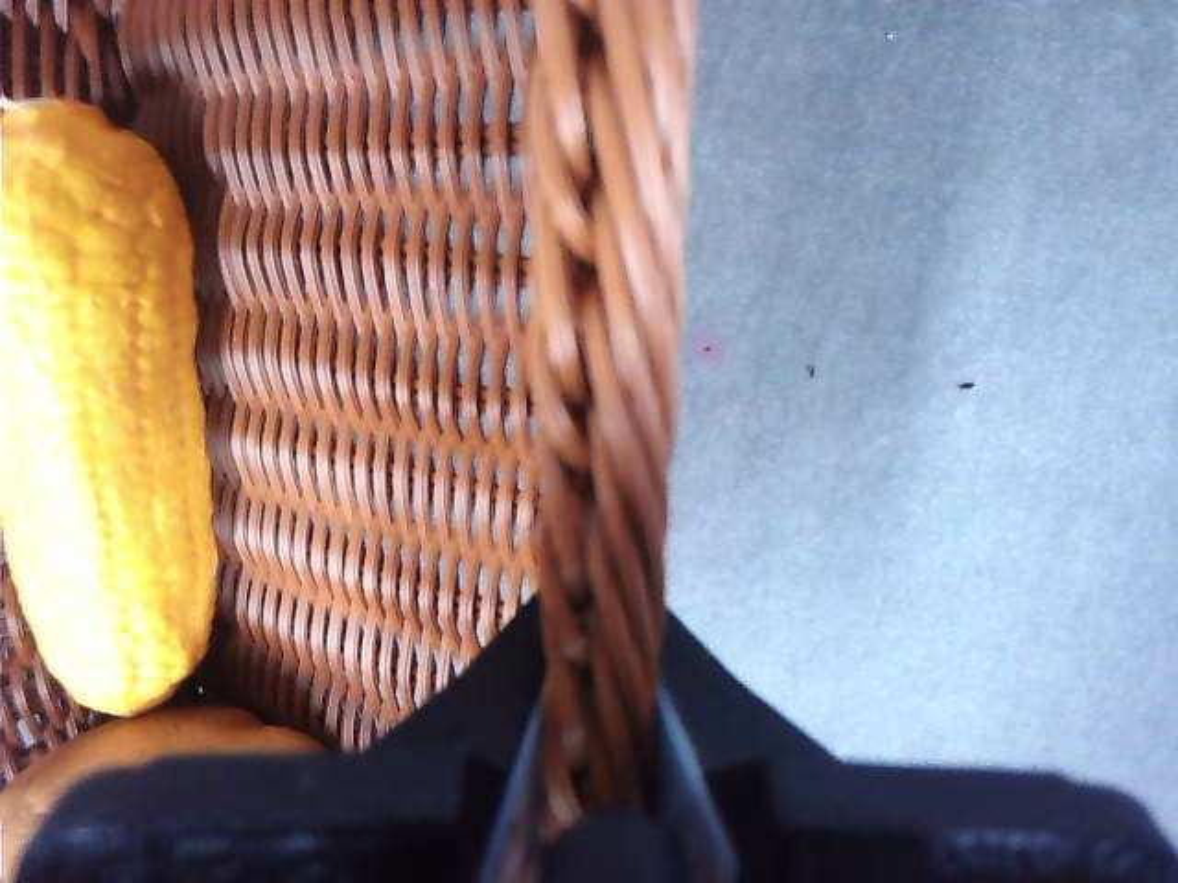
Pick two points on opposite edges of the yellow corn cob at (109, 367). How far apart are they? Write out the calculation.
True span ~ 13.8 cm
Edges: (109, 122), (109, 714)
Apparent span = 714 - 122 = 592 px
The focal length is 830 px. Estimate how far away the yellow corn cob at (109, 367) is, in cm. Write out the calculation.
Depth = focal length * true span / apparent span = 830 * 13.8 / 592 = 19.3 cm
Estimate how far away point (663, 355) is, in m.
0.089
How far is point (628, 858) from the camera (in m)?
0.072
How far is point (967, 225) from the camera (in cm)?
28.9
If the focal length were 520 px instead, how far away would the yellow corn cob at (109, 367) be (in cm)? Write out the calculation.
Depth = focal length * true span / apparent span = 520 * 13.8 / 592 = 12.1 cm
